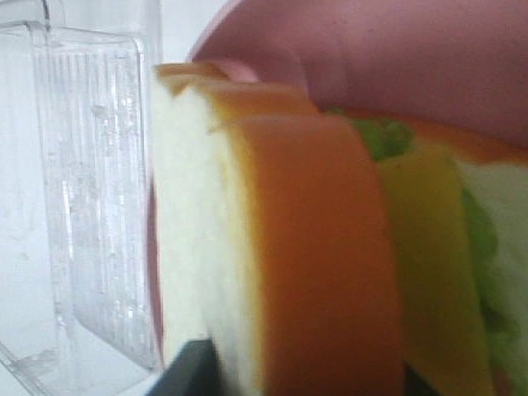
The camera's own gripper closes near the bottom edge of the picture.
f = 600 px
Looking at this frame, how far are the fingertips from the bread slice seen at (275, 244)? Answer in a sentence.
The bread slice seen at (275, 244) lies roughly 2.1 inches from the fingertips.

